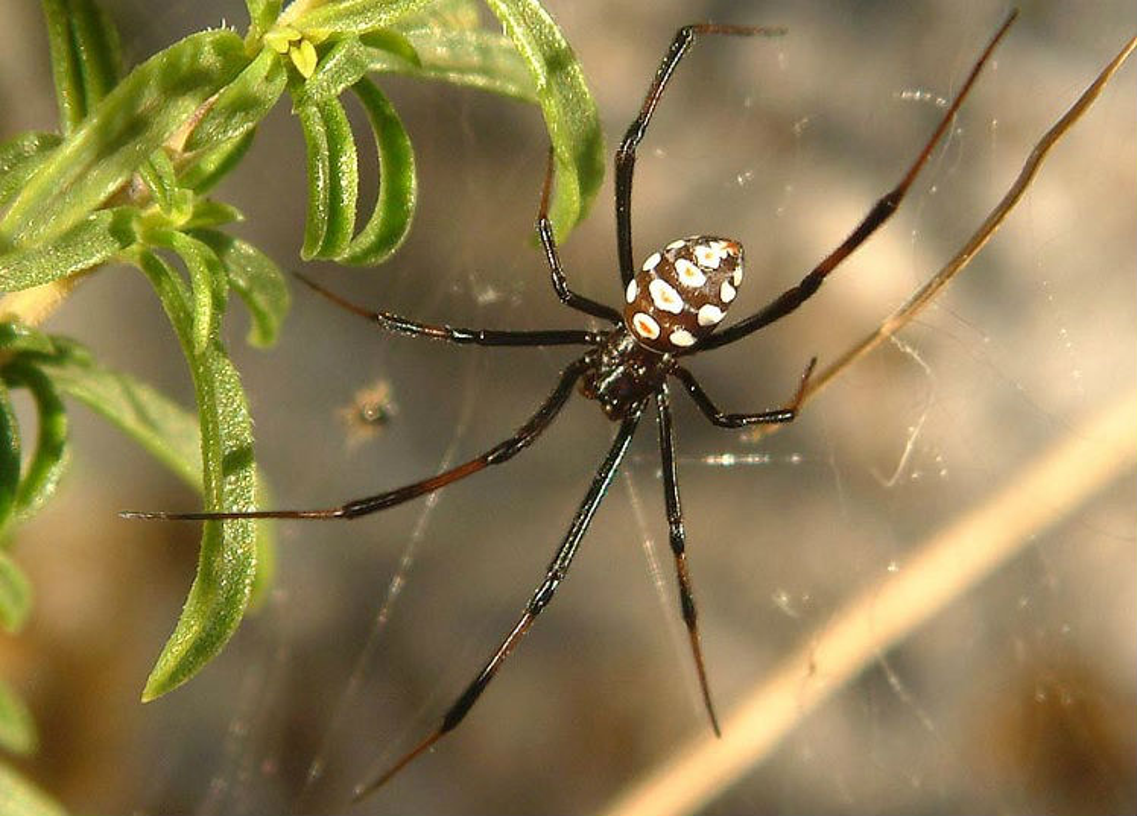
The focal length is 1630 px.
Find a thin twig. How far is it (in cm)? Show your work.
Pixel: (970, 246)
Endpoints: (757, 438), (1134, 37)
Span in pixels = sqrt((1134 - 757)**2 + (438 - 37)**2) = 550 px
Real span ~ 2.6 cm
Depth = focal length * real span / span in pixels = 1630 * 2.6 / 550 = 7.7 cm
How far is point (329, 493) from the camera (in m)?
0.091
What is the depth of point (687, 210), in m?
0.093
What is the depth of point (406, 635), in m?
0.090
